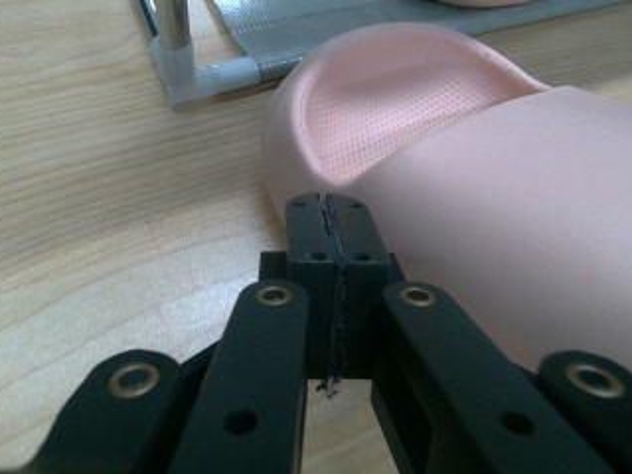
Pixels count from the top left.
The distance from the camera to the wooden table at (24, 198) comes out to 5 inches.
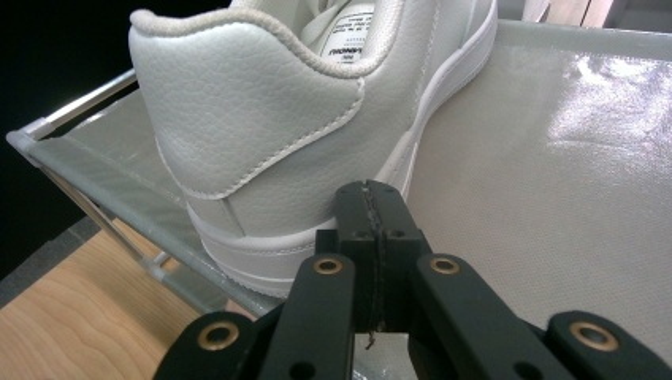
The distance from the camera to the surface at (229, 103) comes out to 3 inches.
